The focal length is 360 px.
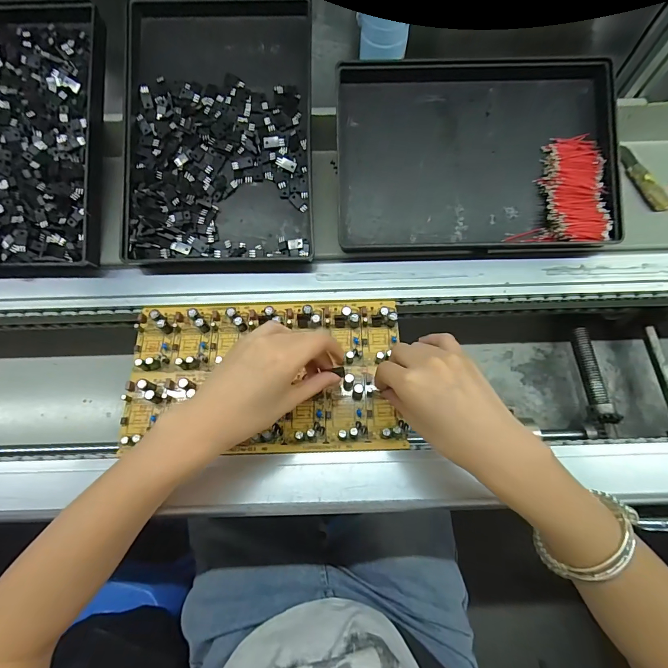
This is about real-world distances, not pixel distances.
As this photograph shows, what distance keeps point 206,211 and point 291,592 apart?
1.465ft

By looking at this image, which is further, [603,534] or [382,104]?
[382,104]

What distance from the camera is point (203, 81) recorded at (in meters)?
0.401

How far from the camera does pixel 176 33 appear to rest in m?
0.408

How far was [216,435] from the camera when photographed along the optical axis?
0.243m

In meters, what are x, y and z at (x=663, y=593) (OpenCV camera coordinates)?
(0.228, 0.179, 0.251)

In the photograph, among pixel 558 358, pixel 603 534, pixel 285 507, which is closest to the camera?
pixel 603 534

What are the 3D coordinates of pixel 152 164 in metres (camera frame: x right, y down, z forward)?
(-0.193, -0.181, 0.388)

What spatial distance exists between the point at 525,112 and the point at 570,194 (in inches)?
4.11

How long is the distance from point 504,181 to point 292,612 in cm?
52.8

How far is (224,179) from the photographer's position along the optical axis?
390 millimetres

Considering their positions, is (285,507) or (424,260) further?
(424,260)

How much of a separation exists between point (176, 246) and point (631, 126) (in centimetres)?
53.0

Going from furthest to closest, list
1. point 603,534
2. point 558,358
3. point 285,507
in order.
point 558,358, point 285,507, point 603,534

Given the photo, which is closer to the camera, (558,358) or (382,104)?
(382,104)

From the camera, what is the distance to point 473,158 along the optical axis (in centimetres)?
39.9

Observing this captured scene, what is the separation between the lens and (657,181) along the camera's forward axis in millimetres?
417

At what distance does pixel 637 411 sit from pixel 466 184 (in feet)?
1.160

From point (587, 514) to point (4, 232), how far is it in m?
0.558

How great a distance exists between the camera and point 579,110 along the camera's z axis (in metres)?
0.399

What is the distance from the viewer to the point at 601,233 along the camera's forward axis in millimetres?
367

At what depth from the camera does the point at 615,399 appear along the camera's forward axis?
449 millimetres

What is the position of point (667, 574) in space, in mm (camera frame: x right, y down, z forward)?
(232, 167, 253)
